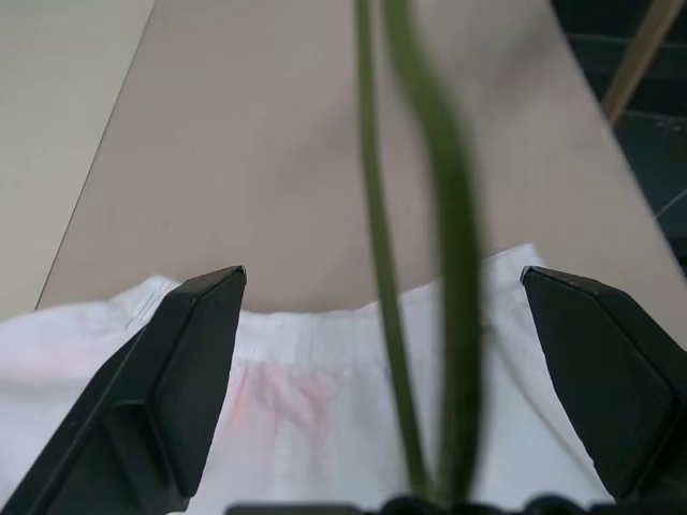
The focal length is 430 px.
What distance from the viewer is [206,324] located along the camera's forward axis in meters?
0.078

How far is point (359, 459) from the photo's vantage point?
0.175 metres

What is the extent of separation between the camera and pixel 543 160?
0.889ft

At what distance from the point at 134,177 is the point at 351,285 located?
18.9 cm

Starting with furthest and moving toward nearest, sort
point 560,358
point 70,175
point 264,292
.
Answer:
point 70,175
point 264,292
point 560,358

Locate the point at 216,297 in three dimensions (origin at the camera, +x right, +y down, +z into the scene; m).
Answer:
(-0.024, 0.008, 0.085)

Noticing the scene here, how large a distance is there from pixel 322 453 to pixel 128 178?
245 millimetres

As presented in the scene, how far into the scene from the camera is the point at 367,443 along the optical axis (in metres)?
0.178

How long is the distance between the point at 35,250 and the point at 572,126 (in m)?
0.378

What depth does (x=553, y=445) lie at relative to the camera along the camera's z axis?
17.3 centimetres

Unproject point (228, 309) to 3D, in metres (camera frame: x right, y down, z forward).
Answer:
(-0.024, 0.011, 0.093)

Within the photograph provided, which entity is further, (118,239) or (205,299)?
(118,239)

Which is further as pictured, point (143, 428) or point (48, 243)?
point (48, 243)

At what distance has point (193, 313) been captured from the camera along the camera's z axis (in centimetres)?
7.4

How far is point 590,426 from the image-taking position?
0.077 meters

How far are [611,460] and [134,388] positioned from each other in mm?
80

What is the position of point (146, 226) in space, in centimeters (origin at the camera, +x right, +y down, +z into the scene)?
(-12.9, -2.2, 28.2)

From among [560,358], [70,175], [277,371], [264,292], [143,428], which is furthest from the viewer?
[70,175]

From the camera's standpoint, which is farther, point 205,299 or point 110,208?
point 110,208

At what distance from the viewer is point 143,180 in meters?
0.306

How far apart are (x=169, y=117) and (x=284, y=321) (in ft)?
0.741

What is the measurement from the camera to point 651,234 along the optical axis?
23.3 cm

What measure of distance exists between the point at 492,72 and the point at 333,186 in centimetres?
16.4
